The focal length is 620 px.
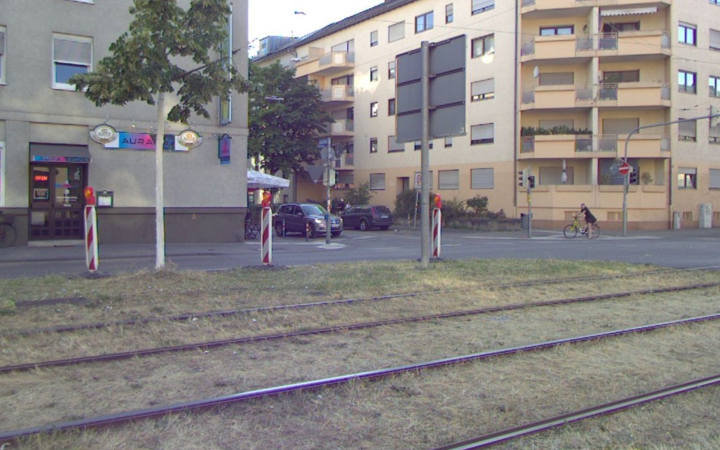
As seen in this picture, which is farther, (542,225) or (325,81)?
(325,81)

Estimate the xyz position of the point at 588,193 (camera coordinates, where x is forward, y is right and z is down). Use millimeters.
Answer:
(36568, 12849, -1774)

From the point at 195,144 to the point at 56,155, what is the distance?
4.75 m

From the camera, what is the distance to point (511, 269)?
1183 centimetres

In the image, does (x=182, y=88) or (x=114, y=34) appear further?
(x=182, y=88)

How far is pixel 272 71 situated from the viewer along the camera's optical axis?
1876 inches

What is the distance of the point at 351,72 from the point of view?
51591 millimetres

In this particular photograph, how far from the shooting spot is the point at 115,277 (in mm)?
9395

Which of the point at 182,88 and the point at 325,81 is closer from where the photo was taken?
the point at 182,88

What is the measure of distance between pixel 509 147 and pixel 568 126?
374cm

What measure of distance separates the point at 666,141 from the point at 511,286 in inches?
1215

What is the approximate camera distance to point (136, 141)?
63.9 feet

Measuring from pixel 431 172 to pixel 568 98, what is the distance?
11.1 m

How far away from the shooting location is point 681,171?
3949cm

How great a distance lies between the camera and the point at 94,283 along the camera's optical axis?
8900mm

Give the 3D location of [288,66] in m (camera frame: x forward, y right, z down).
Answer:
(47.21, -5.63, -11.82)

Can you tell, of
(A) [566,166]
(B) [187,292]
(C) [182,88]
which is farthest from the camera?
(A) [566,166]

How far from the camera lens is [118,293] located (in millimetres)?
8092

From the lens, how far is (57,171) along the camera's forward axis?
20938 millimetres

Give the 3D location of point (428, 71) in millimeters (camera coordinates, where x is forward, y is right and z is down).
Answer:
(12142, 1304, -2884)

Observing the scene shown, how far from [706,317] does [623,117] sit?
33257 mm

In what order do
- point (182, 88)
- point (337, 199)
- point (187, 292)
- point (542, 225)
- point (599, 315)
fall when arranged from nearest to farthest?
point (599, 315) < point (187, 292) < point (182, 88) < point (542, 225) < point (337, 199)

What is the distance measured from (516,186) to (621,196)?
222 inches
